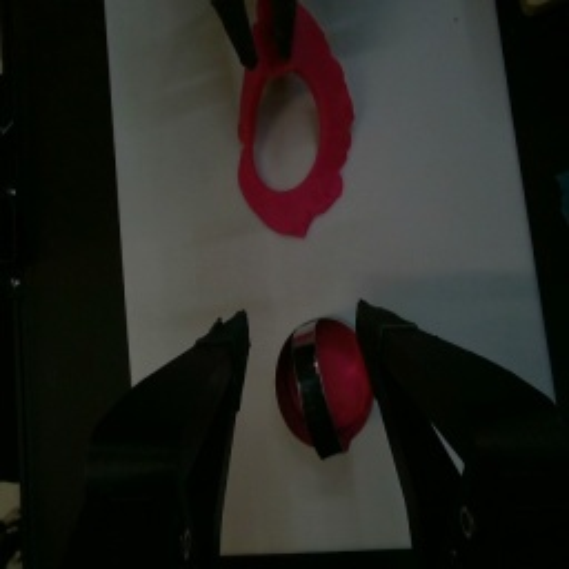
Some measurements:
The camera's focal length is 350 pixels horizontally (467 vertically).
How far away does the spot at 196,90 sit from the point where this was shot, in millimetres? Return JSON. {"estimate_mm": 238}
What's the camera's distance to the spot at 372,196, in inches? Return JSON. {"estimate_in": 8.2}
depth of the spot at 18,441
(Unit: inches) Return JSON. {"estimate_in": 10.0}
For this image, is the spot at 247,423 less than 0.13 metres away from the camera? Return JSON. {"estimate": false}
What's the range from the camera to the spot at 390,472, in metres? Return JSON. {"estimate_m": 0.197}
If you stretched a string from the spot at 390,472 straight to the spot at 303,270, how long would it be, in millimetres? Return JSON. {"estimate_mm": 101}
